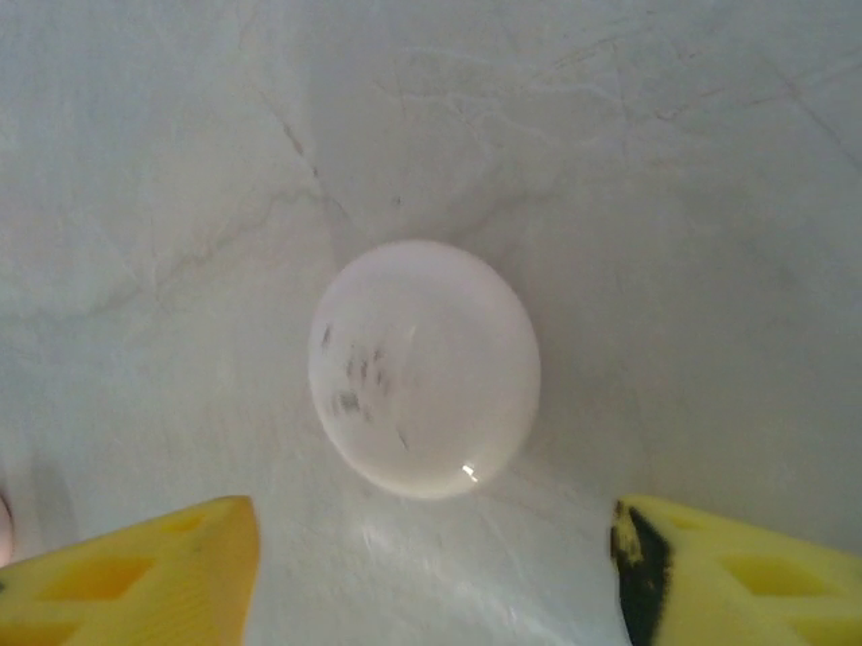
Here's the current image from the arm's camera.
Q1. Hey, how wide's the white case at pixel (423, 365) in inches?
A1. roughly 1.8 inches

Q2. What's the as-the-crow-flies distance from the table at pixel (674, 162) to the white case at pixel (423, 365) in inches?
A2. The distance is about 2.2 inches.

